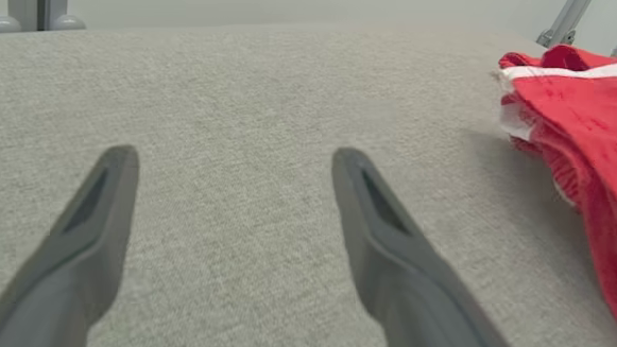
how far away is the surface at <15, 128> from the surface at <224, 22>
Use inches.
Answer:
Roughly 21in.
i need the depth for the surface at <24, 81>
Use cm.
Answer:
Maybe 23cm.
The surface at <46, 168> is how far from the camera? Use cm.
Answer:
18cm or so.
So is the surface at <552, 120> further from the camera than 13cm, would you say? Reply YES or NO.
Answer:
YES
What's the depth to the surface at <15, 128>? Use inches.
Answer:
8in.
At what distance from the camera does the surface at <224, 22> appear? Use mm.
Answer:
About 695mm.
